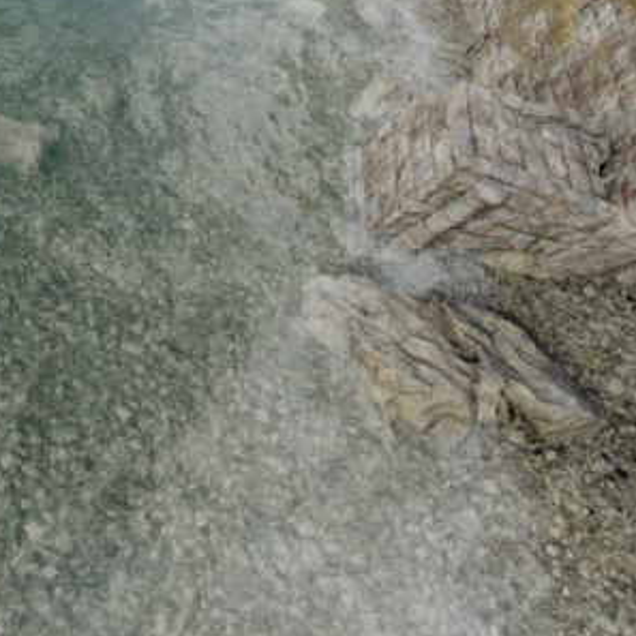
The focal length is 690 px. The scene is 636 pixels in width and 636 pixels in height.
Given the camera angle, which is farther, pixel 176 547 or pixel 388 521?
pixel 388 521

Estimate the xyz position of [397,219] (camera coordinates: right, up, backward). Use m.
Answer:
(1.33, 1.84, -12.51)

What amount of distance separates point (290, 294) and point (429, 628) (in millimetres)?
5416

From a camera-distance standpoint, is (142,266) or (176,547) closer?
(176,547)

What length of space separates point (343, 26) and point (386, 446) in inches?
392

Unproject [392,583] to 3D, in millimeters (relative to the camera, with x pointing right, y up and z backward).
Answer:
(968, -3783, -11114)

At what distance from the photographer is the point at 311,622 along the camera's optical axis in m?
10.5

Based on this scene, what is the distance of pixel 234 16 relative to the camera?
15.0m

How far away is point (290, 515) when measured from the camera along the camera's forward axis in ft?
35.7

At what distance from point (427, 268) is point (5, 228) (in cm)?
784

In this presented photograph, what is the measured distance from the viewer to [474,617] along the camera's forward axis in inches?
447

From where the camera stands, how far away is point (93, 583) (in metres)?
9.38

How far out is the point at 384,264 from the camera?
44.0 feet

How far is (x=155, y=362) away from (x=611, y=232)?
26.8 ft

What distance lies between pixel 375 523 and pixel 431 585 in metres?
1.13

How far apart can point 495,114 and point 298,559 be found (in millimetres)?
7913

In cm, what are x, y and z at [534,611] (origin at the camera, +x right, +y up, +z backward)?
(307, -423, -1171)

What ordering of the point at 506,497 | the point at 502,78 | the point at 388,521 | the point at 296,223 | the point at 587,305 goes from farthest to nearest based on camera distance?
1. the point at 502,78
2. the point at 587,305
3. the point at 296,223
4. the point at 506,497
5. the point at 388,521

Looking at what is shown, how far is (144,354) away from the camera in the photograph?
10.9 m

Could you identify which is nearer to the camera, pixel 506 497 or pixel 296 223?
pixel 506 497

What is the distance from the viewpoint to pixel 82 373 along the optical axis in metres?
10.3

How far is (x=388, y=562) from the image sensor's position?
11.2m

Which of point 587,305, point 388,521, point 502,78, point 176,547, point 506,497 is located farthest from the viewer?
point 502,78
